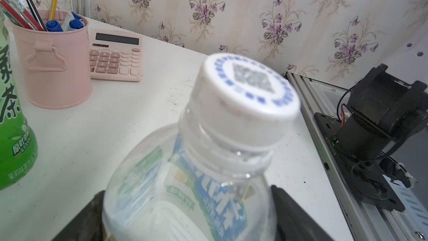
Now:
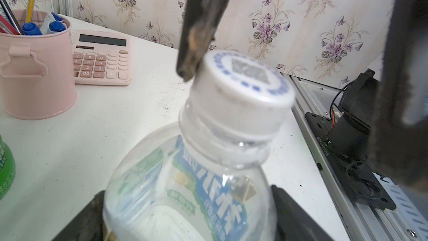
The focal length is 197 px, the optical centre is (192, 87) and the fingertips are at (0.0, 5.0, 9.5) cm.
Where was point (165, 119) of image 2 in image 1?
[173, 114]
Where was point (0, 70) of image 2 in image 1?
[26, 63]
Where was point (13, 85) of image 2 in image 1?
[37, 77]
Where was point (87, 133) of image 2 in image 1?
[101, 123]
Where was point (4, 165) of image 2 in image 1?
[29, 145]
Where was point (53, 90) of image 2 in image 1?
[71, 82]
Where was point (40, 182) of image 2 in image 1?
[58, 163]
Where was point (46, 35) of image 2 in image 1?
[67, 31]
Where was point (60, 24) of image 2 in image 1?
[78, 22]
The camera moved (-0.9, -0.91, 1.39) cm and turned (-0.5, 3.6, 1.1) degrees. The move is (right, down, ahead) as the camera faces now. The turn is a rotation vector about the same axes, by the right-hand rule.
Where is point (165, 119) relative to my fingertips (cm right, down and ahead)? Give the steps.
Same point in image 1: (173, 114)
Lens distortion: small
Without the rotation = (173, 114) rotated by (0.5, -3.6, -1.1) degrees = (161, 113)
Parallax in y = 113 - 119 = -6 px, too small to triangulate
Depth ≈ 33.6 cm
Right of the camera ≈ -4.5 cm
Down from the camera ≈ 5.1 cm
Offset = (right, down, depth) - fingertips = (-4.5, 5.1, 33.6) - (0.0, 5.0, 9.5) = (-4.5, 0.1, 24.1) cm
If I closed now, would that point be between the fingertips? no
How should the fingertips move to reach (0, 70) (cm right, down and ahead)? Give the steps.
Same point in image 1: (26, 63)
Lens distortion: small
Without the rotation = (26, 63) rotated by (0.5, -3.6, -1.1) degrees = (3, 63)
Parallax in y = 63 - 70 = -7 px, too small to triangulate
Depth ≈ 22.4 cm
Right of the camera = (x - centre x) × depth / focal length = (0 - 192) × 22.4 / 197 = -21.8 cm
Down from the camera = (y - centre y) × depth / focal length = (70 - 87) × 22.4 / 197 = -1.9 cm
Offset = (right, down, depth) - fingertips = (-21.8, -1.9, 22.4) - (0.0, 5.0, 9.5) = (-21.8, -6.9, 12.9) cm
If I closed now, would that point be between the fingertips? no
